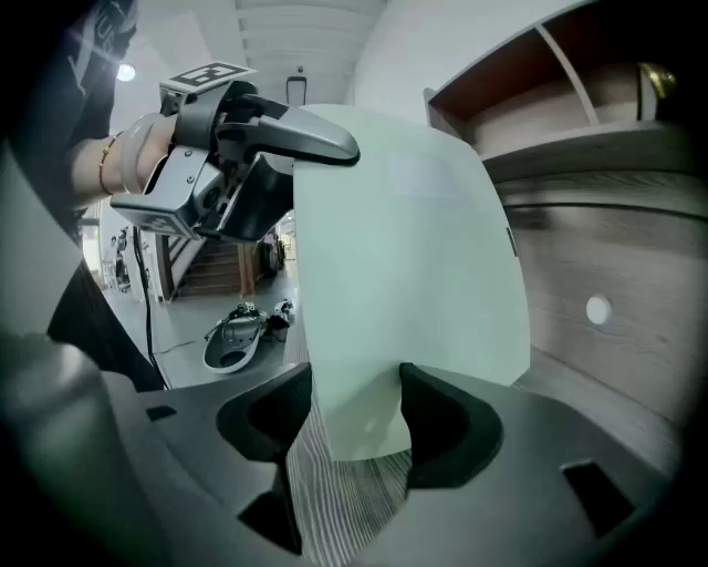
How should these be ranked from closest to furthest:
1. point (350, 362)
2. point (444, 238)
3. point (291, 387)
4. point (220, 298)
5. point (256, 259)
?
1. point (291, 387)
2. point (350, 362)
3. point (444, 238)
4. point (220, 298)
5. point (256, 259)

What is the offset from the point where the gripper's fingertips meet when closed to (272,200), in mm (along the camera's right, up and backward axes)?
(-74, 134, -37)

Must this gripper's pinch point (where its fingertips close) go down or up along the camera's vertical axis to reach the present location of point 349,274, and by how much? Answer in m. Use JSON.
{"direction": "up", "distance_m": 0.059}

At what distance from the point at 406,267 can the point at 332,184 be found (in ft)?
0.249

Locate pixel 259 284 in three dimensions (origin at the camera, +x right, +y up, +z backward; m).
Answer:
(-1.569, -0.006, -2.513)

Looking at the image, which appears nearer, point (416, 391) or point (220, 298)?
point (416, 391)

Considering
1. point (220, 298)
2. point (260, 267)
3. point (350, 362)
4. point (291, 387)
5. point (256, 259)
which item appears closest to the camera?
point (291, 387)

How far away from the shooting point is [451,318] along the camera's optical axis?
4.19 inches

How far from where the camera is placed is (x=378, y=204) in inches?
4.20

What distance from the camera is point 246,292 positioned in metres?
2.034

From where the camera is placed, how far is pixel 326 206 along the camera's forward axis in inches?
3.99

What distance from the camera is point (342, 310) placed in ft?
0.308

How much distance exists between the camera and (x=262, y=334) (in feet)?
3.344

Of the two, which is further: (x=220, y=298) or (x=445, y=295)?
(x=220, y=298)

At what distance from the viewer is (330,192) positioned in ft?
0.339

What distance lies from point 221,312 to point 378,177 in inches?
82.83

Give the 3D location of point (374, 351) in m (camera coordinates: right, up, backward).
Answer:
(0.011, -0.040, -0.095)

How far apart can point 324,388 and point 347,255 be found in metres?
0.080

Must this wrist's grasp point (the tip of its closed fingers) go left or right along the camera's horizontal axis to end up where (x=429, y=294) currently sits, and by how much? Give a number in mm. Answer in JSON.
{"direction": "right", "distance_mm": 56}

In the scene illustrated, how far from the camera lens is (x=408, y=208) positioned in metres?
0.110

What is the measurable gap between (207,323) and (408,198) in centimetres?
196.6

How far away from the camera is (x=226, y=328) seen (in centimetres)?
92.7

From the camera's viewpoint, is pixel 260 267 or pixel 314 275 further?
pixel 260 267

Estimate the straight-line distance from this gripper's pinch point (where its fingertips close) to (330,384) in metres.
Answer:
0.021

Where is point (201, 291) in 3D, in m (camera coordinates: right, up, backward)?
(-2.338, -0.123, -2.016)

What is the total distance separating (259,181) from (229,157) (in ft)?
0.123
